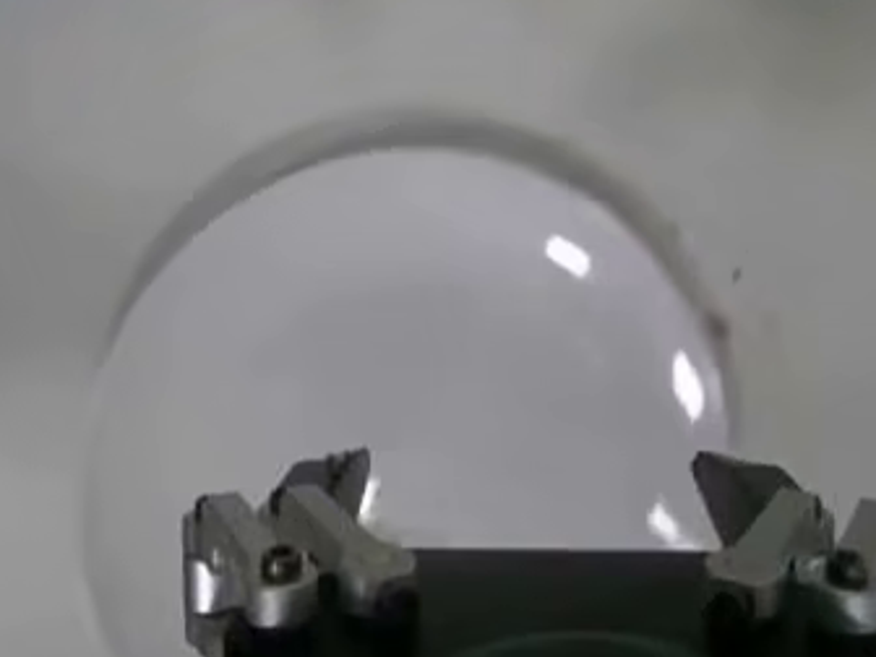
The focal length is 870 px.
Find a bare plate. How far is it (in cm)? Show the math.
Pixel: (410, 335)
Edges: (98, 448), (693, 314)
Apparent span = √((693 - 98)² + (448 - 314)²) = 610 px
Physical span ≈ 28.9 cm
Depth = focal length × physical span / apparent span = 870 × 28.9 / 610 = 41.2 cm
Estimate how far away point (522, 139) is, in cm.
44.7
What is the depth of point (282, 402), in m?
0.411
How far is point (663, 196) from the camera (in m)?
0.466
